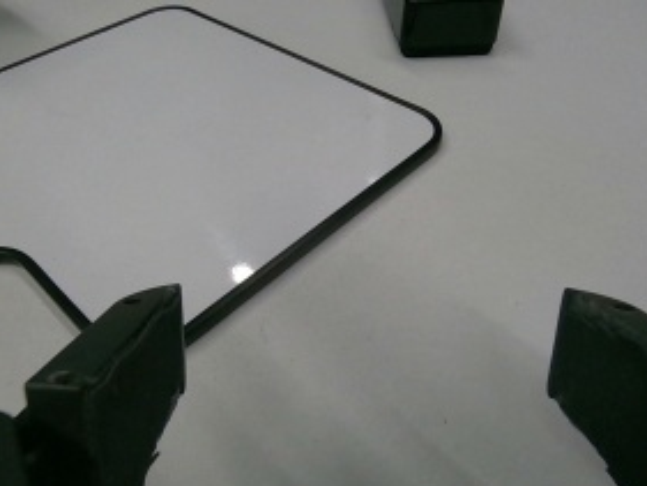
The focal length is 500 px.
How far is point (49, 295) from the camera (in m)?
0.164
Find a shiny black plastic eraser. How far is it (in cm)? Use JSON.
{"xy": [445, 28], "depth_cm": 24.9}
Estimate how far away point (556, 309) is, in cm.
15.6
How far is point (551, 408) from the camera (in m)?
0.134
